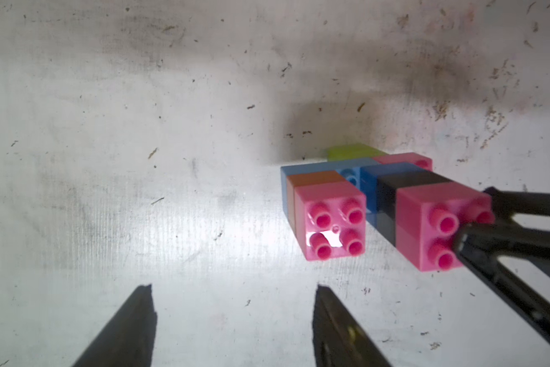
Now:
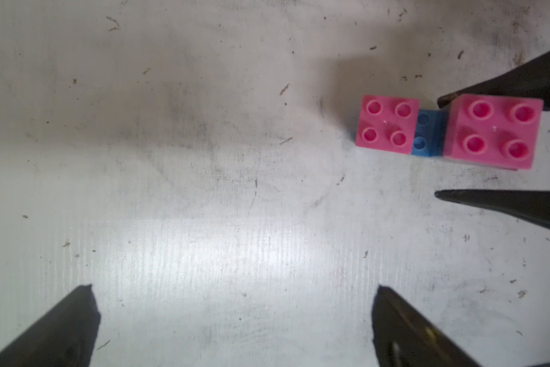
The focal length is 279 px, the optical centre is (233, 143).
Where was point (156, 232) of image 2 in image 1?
[39, 279]
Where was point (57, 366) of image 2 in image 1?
on the gripper
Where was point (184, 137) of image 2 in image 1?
[56, 200]
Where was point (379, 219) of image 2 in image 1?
[262, 272]
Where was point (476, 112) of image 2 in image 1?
moved
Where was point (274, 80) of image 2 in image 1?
[141, 145]
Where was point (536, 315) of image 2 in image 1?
[453, 365]
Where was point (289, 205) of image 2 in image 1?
[164, 258]
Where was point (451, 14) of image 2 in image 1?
[349, 63]
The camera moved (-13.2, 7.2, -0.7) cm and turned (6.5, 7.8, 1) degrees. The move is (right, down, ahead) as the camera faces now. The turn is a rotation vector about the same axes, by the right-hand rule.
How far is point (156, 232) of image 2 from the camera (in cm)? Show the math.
Match in image 1: (39, 279)
Lens distortion: small, but non-square pixels can throw off triangulation
Estimated depth ~ 20.1 cm
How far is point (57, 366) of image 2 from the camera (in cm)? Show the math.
Match in image 1: it moves with the camera, so can't triangulate
Estimated depth ~ 7.8 cm
